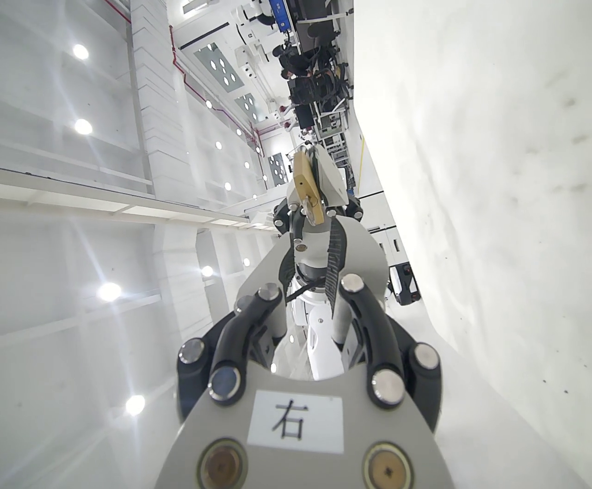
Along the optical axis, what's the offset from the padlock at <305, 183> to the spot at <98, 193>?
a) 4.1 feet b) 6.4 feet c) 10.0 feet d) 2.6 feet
b
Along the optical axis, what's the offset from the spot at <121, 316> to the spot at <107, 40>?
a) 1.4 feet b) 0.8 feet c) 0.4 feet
a
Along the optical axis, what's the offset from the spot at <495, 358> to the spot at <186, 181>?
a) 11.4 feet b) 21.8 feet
a
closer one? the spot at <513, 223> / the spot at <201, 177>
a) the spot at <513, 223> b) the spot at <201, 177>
a
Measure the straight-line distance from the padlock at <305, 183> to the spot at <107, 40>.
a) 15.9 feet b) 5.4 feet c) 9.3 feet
a
